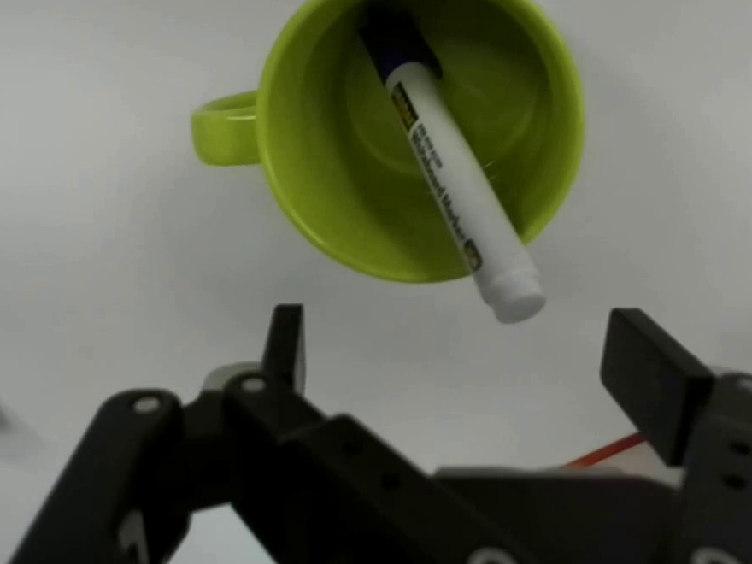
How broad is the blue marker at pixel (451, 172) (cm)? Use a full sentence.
The blue marker at pixel (451, 172) is approximately 1.5cm in width.
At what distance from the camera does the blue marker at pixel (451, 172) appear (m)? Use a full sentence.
The camera sees the blue marker at pixel (451, 172) at a depth of 0.169m.
